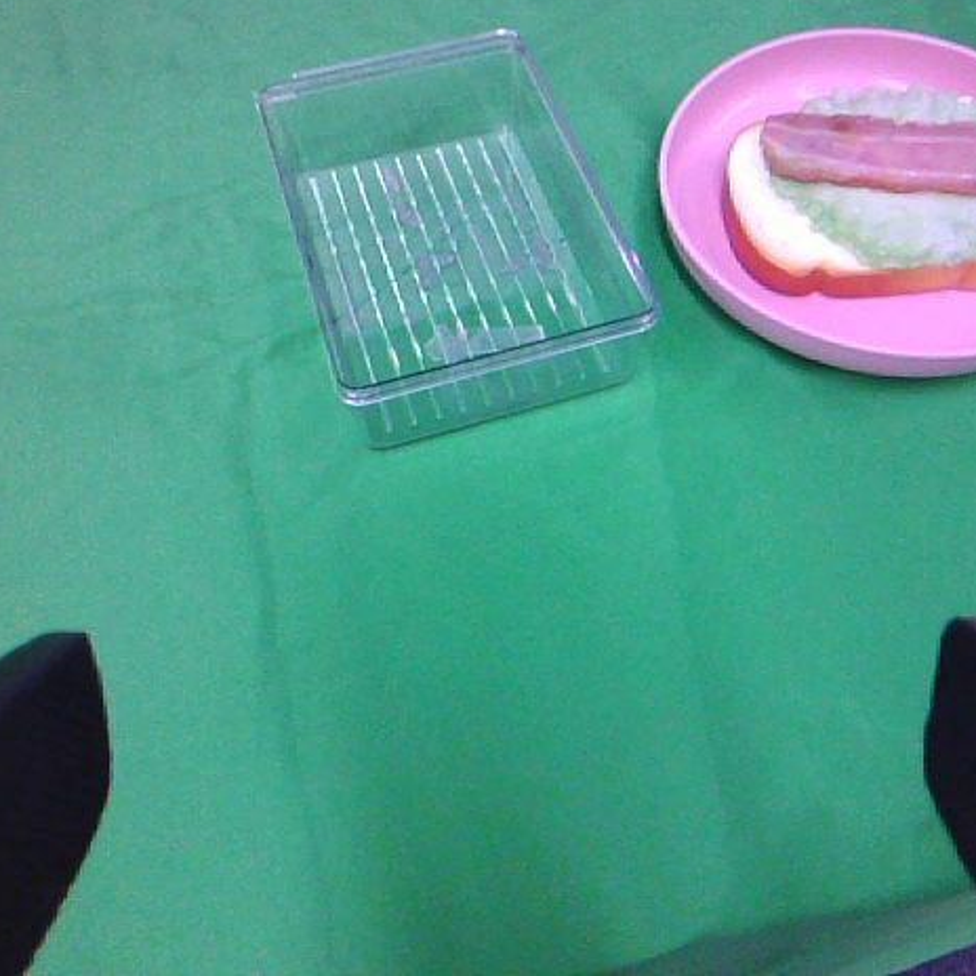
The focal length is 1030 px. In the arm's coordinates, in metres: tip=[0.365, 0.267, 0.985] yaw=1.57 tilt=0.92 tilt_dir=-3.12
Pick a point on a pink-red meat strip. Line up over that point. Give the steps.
Pink-red meat strip: pixel (966, 156)
Where the gripper would land: (512, 939)
Error right in the image ≈ 0.209 m
Error up in the image ≈ 0.326 m
Image right, in the arm's axes = (cos(yaw), sin(yaw)) = (cos(1.57), sin(1.57)) = (0.001, 1.000)
Image up, in the arm's axes = (-sin(yaw), cos(yaw)) = (-1.000, 0.001)
Move = error right × image right + error up × image up = 0.209 × (0.001, 1.000) + 0.326 × (-1.000, 0.001) = (-0.326, 0.209) m
Target = tip + move = (0.365, 0.267) + (-0.326, 0.209) = (0.039, 0.476) m
Length of the move = √((-0.326)² + 0.209²) = 0.387 m
Lined up to begin with (within 0.02 m)? 0.387 ≥ 0.02, so no
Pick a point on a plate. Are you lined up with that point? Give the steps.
Plate: pixel (947, 333)
Where the gripper would land: (512, 939)
Error right in the image ≈ 0.191 m
Error up in the image ≈ 0.242 m
Image right, in the arm's axes = (cos(yaw), sin(yaw)) = (cos(1.57), sin(1.57)) = (0.001, 1.000)
Image up, in the arm's axes = (-sin(yaw), cos(yaw)) = (-1.000, 0.001)
Move = error right × image right + error up × image up = 0.191 × (0.001, 1.000) + 0.242 × (-1.000, 0.001) = (-0.242, 0.191) m
Target = tip + move = (0.365, 0.267) + (-0.242, 0.191) = (0.123, 0.458) m
Length of the move = √((-0.242)² + 0.191²) = 0.308 m
Lined up (within 0.02 m)? 0.308 ≥ 0.02, so no
